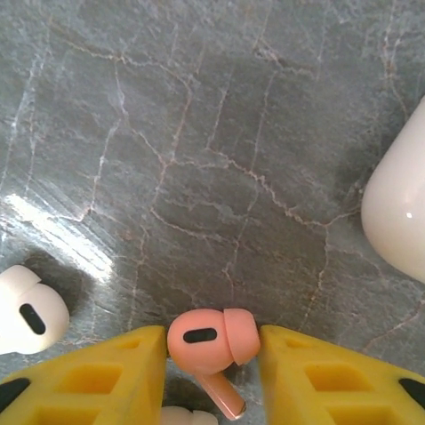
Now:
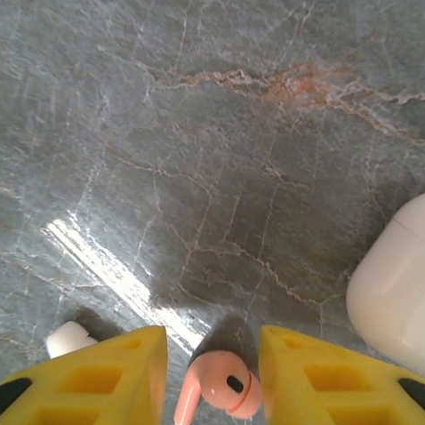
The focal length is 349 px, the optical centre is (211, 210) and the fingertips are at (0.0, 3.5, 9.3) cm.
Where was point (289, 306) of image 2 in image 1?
[288, 231]
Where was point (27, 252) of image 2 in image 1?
out of view
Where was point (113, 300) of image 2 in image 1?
[70, 235]
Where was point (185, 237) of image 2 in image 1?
[158, 148]
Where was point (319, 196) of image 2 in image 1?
[326, 86]
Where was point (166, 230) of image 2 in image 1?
[134, 139]
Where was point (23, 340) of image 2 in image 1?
out of view
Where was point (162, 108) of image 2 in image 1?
out of view
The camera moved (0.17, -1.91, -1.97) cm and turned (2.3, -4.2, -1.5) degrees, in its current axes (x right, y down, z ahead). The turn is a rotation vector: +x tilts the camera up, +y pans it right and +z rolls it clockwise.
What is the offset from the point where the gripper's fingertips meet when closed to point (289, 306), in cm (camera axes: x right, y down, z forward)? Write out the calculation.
Match in image 1: (288, 231)
Lens distortion: small
With the camera's turn undone = (288, 231) rotated by (-2.3, 4.2, 1.5) degrees = (315, 248)
Disparity in y = 248 − 306 = -58 px
Pixels from centre = 248 − 210 = 38 px
Depth = (focal length × move down − pixels from centre × move ahead) ÷ disparity = (349 × (-1.91) − 38 × (-1.97)) ÷ (-58) = (-666.59 − (-74.86)) ÷ (-58) = -591.73 ÷ (-58) = 10.2 cm
Right of the camera = (x − centre x) × depth ÷ focal length = (289 − 211) × 10.2 ÷ 349 = 2.3 cm
Down from the camera = (y − centre y) × depth ÷ focal length = (306 − 210) × 10.2 ÷ 349 = 2.8 cm
Offset = (right, down, depth) − fingertips = (2.3, 2.8, 10.2) − (0.0, 3.5, 9.3) = (2.3, -0.7, 0.9) cm
Is that point where the fingertips would close? maybe
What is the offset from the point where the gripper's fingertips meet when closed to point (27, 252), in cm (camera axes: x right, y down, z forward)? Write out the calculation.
Match in image 1: out of view, so can't triangulate
Depth by eye ≈ 10.9 cm
Right of the camera = (x − centre x) × depth ÷ focal length = (27 − 211) × 10.9 ÷ 349 = -5.7 cm
Down from the camera = (y − centre y) × depth ÷ focal length = (252 − 210) × 10.9 ÷ 349 = 1.3 cm
Offset = (right, down, depth) − fingertips = (-5.7, 1.3, 10.9) − (0.0, 3.5, 9.3) = (-5.7, -2.2, 1.6) cm
Is that point where the fingertips would close? no
